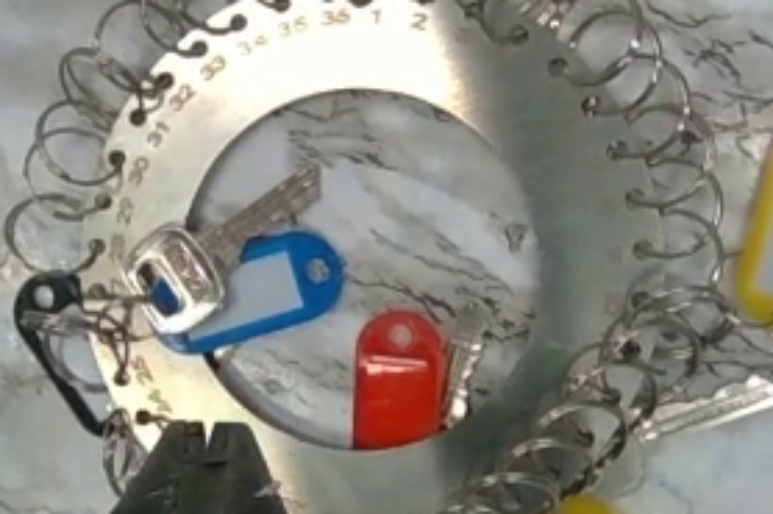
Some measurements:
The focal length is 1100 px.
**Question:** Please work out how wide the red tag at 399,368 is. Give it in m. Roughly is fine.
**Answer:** 0.02 metres

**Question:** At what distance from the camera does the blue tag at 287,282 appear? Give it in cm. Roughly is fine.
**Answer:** 27 centimetres

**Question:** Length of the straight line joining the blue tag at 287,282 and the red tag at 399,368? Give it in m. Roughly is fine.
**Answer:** 0.03 metres

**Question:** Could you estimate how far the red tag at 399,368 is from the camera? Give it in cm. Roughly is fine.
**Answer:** 26 centimetres

